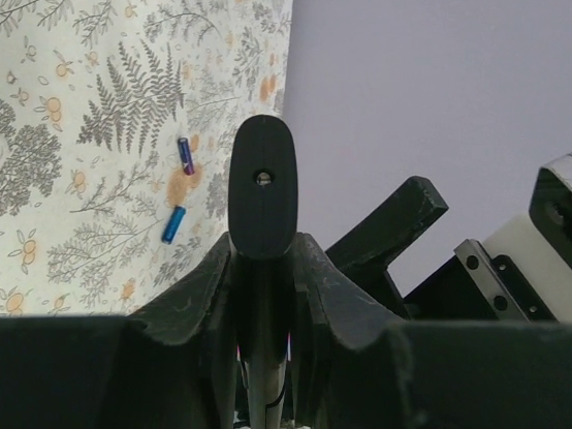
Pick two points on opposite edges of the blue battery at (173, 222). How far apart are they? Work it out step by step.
Real size ~ 4.1 cm
Edge pixels: (165, 242), (181, 207)
Size in the image = sqrt((181 - 165)**2 + (242 - 207)**2) = 38 px
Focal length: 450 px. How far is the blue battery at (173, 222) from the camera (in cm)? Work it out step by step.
Distance = focal length * real size / size in the image = 450 * 4.1 / 38 = 48.6 cm
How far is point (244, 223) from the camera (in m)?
0.090
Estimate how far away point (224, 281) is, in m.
0.098
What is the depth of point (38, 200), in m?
0.297
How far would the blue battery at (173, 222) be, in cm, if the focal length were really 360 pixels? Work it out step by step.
Distance = focal length * real size / size in the image = 360 * 4.1 / 38 = 38.8 cm
